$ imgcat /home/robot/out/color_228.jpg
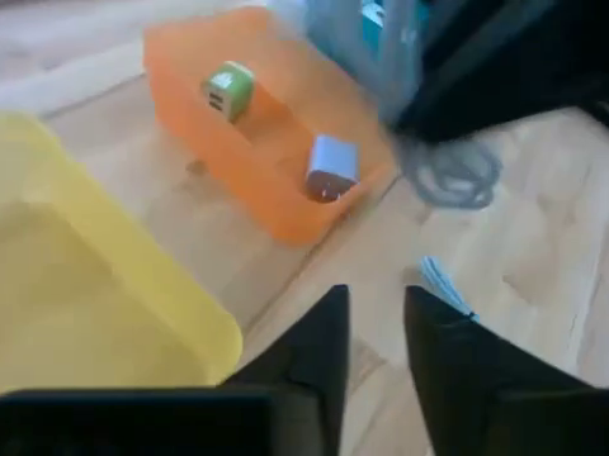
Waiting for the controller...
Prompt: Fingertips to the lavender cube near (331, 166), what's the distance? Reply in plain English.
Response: approx 0.238 m

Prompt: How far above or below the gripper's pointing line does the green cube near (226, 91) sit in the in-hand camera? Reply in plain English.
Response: Estimate: 0.049 m up.

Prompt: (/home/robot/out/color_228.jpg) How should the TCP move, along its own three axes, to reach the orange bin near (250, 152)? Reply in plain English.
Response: I'd say 0.074 m left, 0.010 m up and 0.192 m forward.

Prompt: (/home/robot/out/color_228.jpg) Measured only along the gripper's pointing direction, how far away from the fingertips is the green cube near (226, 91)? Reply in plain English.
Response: About 0.261 m.

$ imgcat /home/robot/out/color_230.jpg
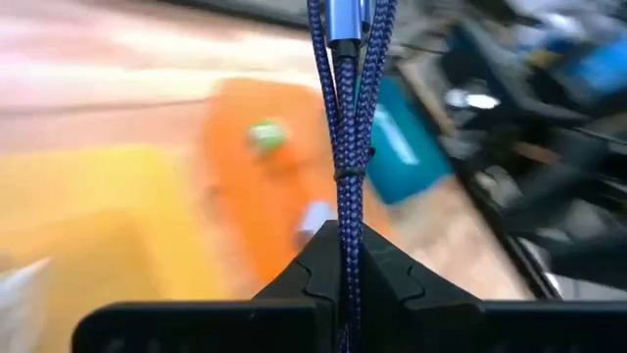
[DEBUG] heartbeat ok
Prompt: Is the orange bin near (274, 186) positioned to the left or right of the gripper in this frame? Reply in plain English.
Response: Left, I think.

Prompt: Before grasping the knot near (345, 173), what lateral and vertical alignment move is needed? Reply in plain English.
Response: The offset is 0.002 m left and 0.028 m up.

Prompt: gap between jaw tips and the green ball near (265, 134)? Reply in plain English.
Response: Estimated at 0.264 m.

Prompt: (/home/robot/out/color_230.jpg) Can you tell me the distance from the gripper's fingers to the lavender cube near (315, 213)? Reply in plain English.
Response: That's about 0.222 m.

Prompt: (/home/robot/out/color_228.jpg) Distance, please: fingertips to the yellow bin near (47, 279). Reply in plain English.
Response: About 0.229 m.

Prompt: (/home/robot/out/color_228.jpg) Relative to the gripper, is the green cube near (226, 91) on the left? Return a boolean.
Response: true

